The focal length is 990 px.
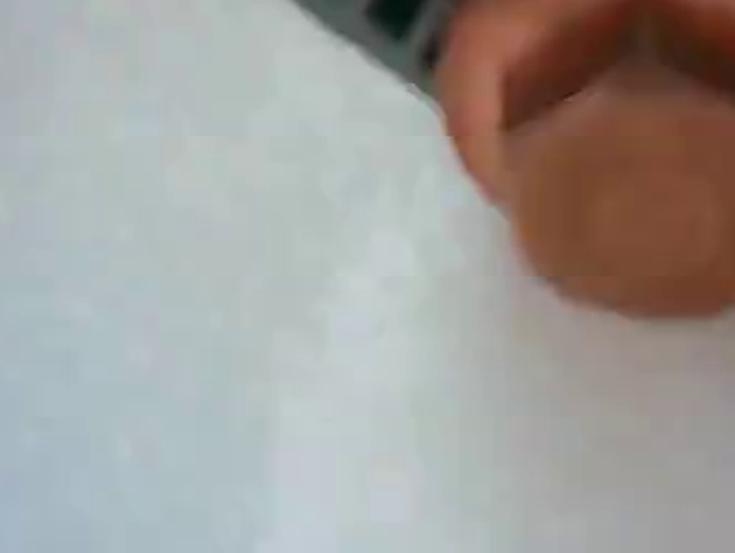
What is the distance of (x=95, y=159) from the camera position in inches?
3.99

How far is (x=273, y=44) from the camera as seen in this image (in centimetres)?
9.3

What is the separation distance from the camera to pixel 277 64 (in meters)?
0.094

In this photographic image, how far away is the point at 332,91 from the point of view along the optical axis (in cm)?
9.5

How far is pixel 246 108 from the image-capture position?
0.097 metres

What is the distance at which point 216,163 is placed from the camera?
10.1cm

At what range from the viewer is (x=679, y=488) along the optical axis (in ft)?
0.460

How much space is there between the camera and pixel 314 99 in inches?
3.78

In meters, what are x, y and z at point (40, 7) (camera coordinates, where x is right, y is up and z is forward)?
(-0.029, 0.024, 0.093)

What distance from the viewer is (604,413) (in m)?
0.128
